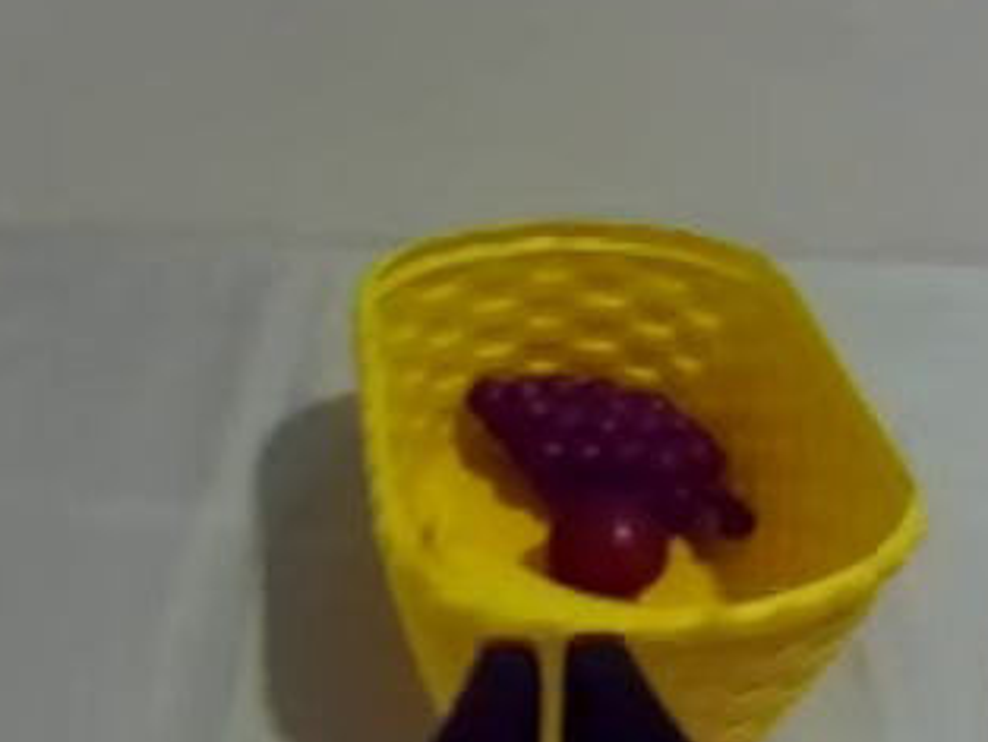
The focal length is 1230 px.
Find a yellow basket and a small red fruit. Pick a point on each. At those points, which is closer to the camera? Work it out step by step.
Yellow basket: at (651, 307), depth ≈ 56.6 cm
Small red fruit: at (607, 541), depth ≈ 50.1 cm
Comparison: 50.1 < 56.6
Closer: small red fruit
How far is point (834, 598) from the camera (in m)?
0.39
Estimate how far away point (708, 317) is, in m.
0.56
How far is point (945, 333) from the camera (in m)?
0.70
